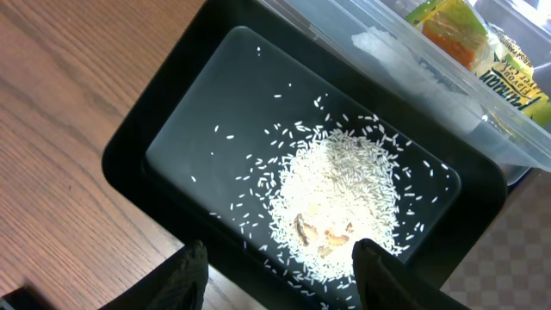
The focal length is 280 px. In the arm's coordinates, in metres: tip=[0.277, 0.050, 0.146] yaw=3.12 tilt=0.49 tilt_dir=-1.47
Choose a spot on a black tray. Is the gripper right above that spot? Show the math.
Black tray: at (134, 176)
Where the gripper would land: (287, 199)
Offset right in the image: about -0.140 m
Offset up in the image: about 0.018 m
Image right, in the arm's axes = (cos(yaw), sin(yaw)) = (cos(3.12), sin(3.12)) = (-1.000, 0.022)
Image up, in the arm's axes = (-sin(yaw), cos(yaw)) = (-0.022, -1.000)
Move = offset right * image right + offset up * image up = -0.140 * (-1.000, 0.022) + 0.018 * (-0.022, -1.000) = (0.140, -0.021) m
Goal = tip + move = (0.277, 0.050) + (0.140, -0.021) = (0.417, 0.029) m
Distance to move = sqrt(0.140^2 + (-0.021)^2) = 0.142 m
Lined up (within 0.02 m)? 0.142 >= 0.02, so no
